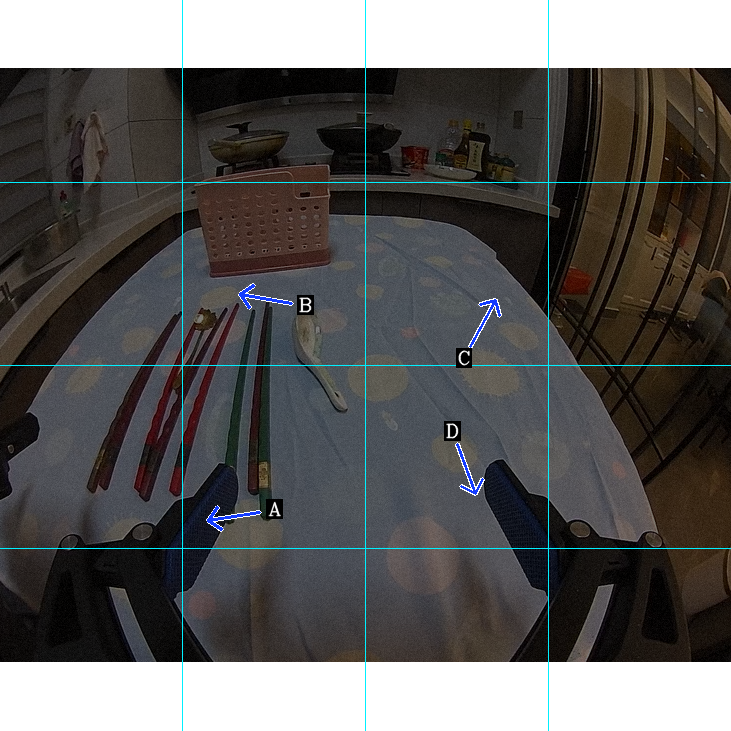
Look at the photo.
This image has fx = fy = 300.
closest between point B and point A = Point A
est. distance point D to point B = 0.343m
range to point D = 0.182m
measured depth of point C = 0.376m
